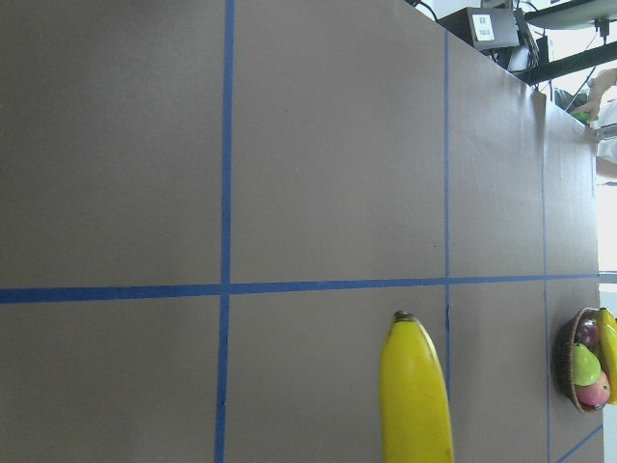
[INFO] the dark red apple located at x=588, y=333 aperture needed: 5.5 centimeters.
